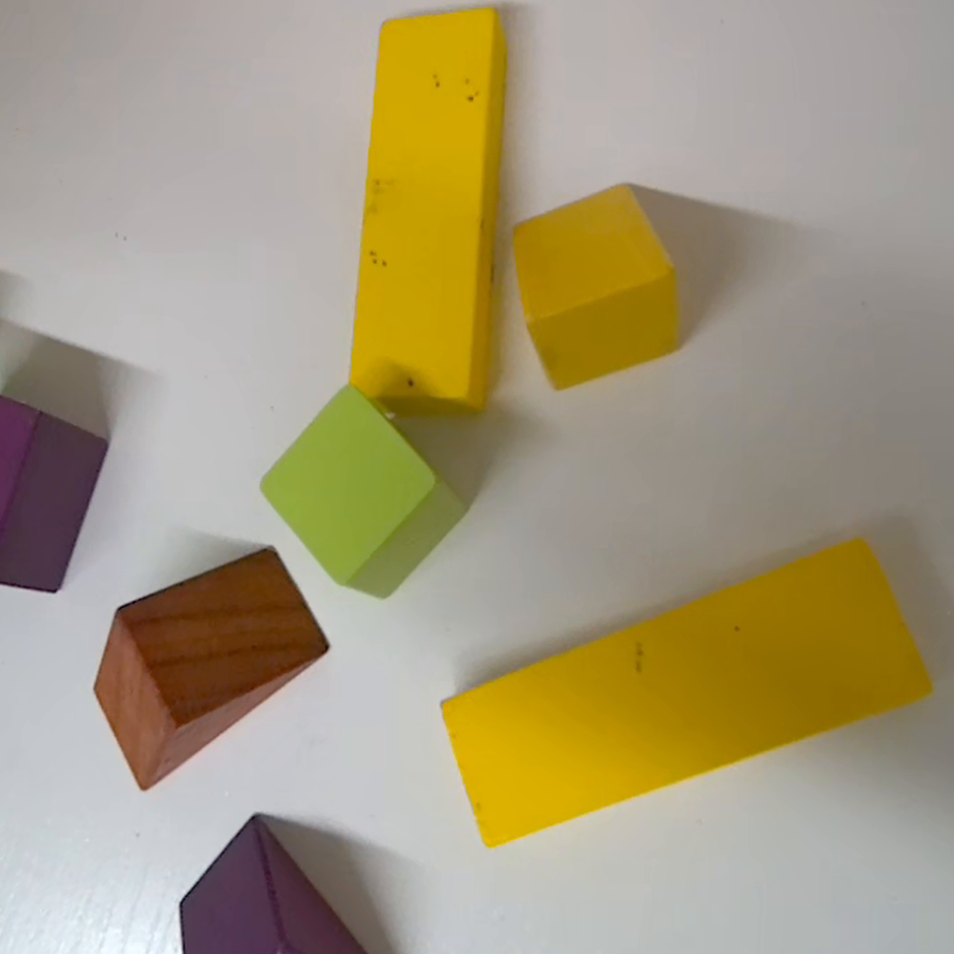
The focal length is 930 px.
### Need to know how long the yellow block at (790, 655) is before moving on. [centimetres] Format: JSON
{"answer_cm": 8.9}

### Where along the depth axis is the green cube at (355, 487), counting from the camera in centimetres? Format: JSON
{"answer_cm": 19.7}

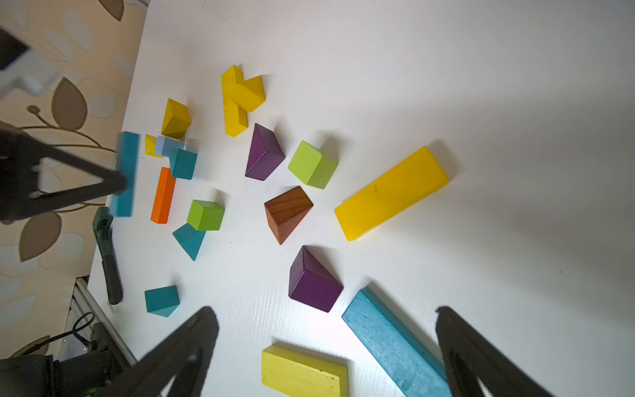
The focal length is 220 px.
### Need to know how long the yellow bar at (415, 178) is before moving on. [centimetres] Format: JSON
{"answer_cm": 8.7}

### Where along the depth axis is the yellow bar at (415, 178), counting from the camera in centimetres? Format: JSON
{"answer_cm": 16.7}

